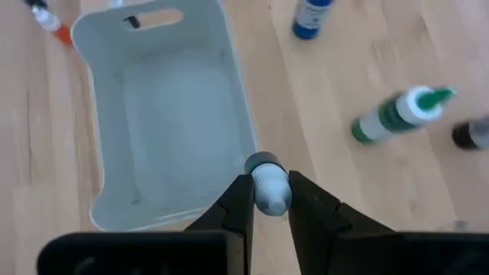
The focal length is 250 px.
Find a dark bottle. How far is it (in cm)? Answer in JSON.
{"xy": [470, 135], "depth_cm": 26.0}
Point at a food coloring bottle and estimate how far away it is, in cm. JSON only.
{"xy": [267, 186], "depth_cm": 9.2}
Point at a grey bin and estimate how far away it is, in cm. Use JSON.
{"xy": [165, 114], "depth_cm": 28.0}
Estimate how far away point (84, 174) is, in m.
0.27
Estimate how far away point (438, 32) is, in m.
0.30
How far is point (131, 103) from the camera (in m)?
0.28
